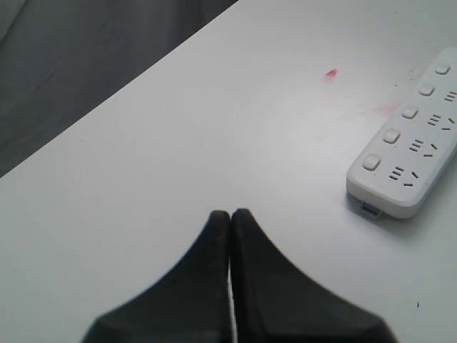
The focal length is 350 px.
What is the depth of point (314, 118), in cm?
47.5
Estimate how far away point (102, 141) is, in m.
0.547
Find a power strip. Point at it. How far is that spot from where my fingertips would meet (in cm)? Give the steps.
Where the fingertips would meet: pixel (232, 249), depth ≈ 12.0 cm
Power strip: pixel (408, 150), depth ≈ 36.3 cm
Ahead = object depth - fingertip depth = 36.3 - 12.0 = 24.3 cm
Right of the fingertips ≈ 18.4 cm
Down from the fingertips ≈ -3.7 cm
Distance = sqrt(ahead^2 + right^2 + down^2) = sqrt(24.3^2 + 18.4^2 + (-3.7)^2) = 30.7 cm
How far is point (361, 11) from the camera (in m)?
0.622
